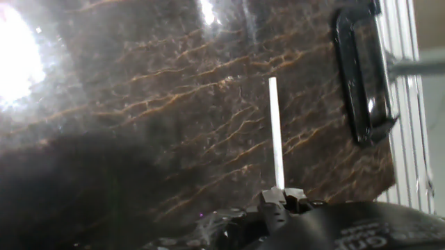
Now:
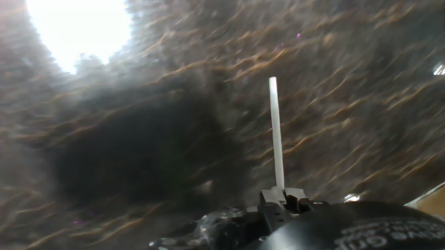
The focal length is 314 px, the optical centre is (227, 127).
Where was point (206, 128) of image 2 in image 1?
[87, 182]
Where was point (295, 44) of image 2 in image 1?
[188, 90]
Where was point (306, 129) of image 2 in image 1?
[205, 176]
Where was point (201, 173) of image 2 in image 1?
[82, 236]
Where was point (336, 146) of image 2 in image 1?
[238, 192]
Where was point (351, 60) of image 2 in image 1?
[247, 106]
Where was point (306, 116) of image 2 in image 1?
[205, 163]
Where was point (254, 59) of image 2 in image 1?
[144, 105]
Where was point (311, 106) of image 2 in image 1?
[209, 152]
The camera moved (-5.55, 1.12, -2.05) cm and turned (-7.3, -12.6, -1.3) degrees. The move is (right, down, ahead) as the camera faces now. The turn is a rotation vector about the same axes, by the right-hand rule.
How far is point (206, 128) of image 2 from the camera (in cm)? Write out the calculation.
Match in image 1: (87, 182)
Lens distortion: small
With the camera's turn undone = (87, 182) rotated by (7.3, 12.6, 1.3) degrees = (164, 137)
Disparity in x = 164 - 206 = -42 px
Pixels from centre = 164 - 227 = -63 px
Depth = (focal length · move right - pixels from centre · move ahead) / disparity = (314 · (-5.55) - (-63) · (-2.05)) / (-42) = (-1742.7 - 129.15) / (-42) = -1871.85 / (-42) = 44.6 cm
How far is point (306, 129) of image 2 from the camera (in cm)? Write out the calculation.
Match in image 1: (205, 176)
Lens distortion: small
With the camera's turn undone = (205, 176) rotated by (7.3, 12.6, 1.3) degrees = (274, 136)
Disparity in x = 274 - 306 = -32 px
Pixels from centre = 274 - 227 = 47 px
Depth = (focal length · move right - pixels from centre · move ahead) / disparity = (314 · (-5.55) - 47 · (-2.05)) / (-32) = (-1742.7 - (-96.35)) / (-32) = -1646.35 / (-32) = 51.4 cm
